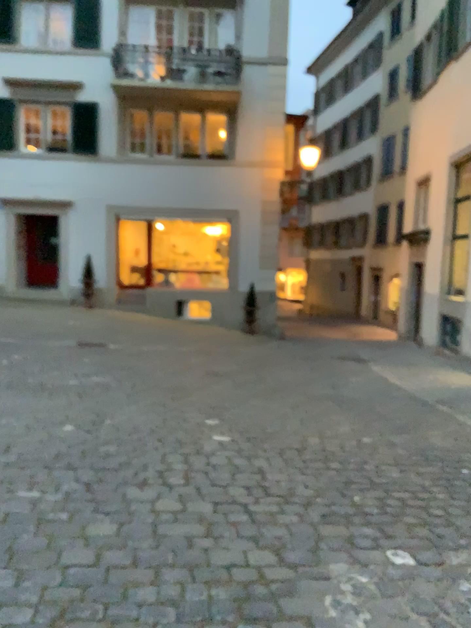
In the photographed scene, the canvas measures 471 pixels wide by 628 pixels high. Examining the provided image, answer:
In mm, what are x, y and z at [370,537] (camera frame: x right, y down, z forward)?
(714, 1209, 2768)

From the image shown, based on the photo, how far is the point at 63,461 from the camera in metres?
3.44

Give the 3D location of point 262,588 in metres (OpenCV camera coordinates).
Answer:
(0.12, 1.18, 2.20)

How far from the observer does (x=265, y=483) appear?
11.1 ft

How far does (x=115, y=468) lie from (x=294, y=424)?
1.99 meters

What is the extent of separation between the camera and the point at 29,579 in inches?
84.6

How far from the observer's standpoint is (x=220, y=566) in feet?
7.68

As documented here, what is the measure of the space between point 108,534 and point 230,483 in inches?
39.4

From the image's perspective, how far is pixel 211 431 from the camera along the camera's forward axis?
4430 mm

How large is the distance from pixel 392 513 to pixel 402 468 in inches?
35.1

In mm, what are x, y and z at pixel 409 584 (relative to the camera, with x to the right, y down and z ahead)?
(790, 1248, 2377)

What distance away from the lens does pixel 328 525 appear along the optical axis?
2859mm

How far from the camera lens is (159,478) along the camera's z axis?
10.9 ft

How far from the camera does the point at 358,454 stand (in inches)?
166

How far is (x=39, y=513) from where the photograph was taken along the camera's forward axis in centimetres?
270
